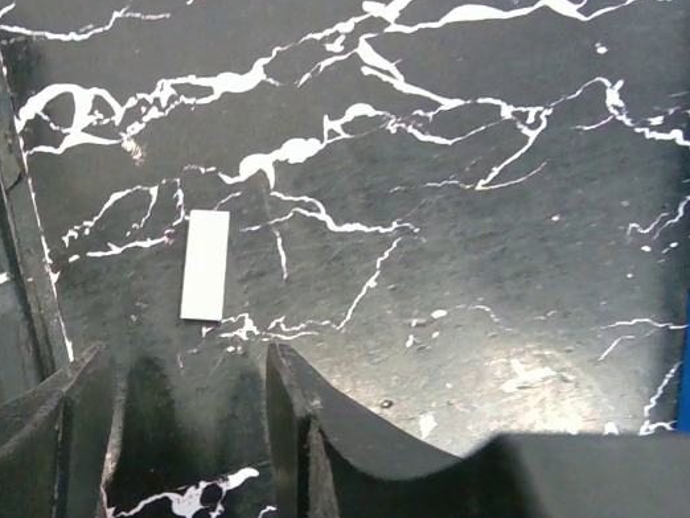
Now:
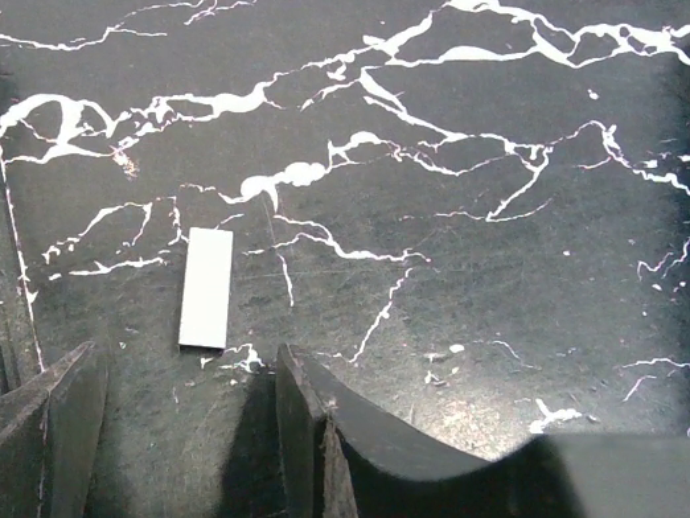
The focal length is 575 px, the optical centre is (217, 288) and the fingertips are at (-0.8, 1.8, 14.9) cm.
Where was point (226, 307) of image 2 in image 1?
[223, 283]
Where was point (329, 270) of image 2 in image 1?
[321, 243]
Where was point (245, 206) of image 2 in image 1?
[243, 185]
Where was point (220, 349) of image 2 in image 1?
[218, 321]
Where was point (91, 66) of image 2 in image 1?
[100, 54]
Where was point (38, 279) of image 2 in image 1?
[60, 261]
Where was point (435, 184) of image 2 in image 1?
[428, 154]
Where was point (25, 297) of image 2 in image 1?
[50, 277]
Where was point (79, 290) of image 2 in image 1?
[95, 269]
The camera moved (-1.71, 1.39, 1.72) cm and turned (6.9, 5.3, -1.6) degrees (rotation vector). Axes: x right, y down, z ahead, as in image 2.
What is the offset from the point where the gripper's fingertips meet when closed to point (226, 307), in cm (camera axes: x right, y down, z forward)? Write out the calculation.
Match in image 1: (223, 283)
Lens distortion: small
Corrected for the turn = (223, 283) rotated by (-6.9, -5.3, 1.6) degrees = (169, 352)
Parallax in x = 169 - 226 = -57 px
Pixels from centre = 169 - 217 = -48 px
Depth = (focal length × move right - pixels from centre × move ahead) / parallax = (575 × (-1.71) - (-48) × 1.72) / (-57) = (-983.25 - (-82.56)) / (-57) = -900.69 / (-57) = 15.8 cm
Right of the camera = (x - centre x) × depth / focal length = (226 - 217) × 15.8 / 575 = 0.2 cm
Down from the camera = (y - centre y) × depth / focal length = (307 - 288) × 15.8 / 575 = 0.5 cm
Offset = (right, down, depth) - fingertips = (0.2, 0.5, 15.8) - (-0.8, 1.8, 14.9) = (1.0, -1.3, 0.9) cm
If I closed now, would that point be between the fingertips? maybe
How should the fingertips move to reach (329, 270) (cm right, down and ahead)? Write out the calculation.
Match in image 1: (321, 243)
Lens distortion: small
Corrected for the turn = (321, 243) rotated by (-6.9, -5.3, 1.6) degrees = (267, 315)
Parallax in x = 267 - 329 = -62 px
Pixels from centre = 267 - 217 = 50 px
Depth = (focal length × move right - pixels from centre × move ahead) / parallax = (575 × (-1.71) - 50 × 1.72) / (-62) = (-983.25 - 86) / (-62) = -1069.25 / (-62) = 17.2 cm
Right of the camera = (x - centre x) × depth / focal length = (329 - 217) × 17.2 / 575 = 3.4 cm
Down from the camera = (y - centre y) × depth / focal length = (270 - 288) × 17.2 / 575 = -0.5 cm
Offset = (right, down, depth) - fingertips = (3.4, -0.5, 17.2) - (-0.8, 1.8, 14.9) = (4.2, -2.3, 2.3) cm
If I closed now, would that point be between the fingertips? no
